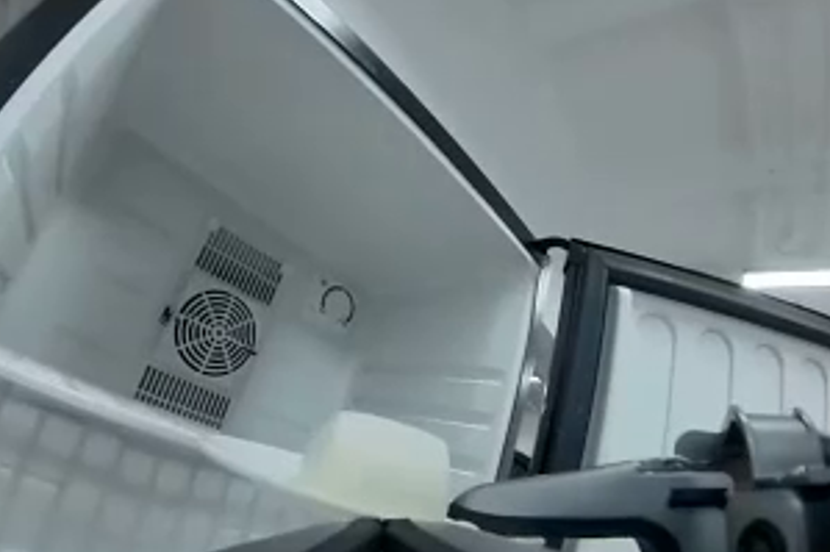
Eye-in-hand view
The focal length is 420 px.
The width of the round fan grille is 0.077 metres.
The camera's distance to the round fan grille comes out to 0.382 metres.
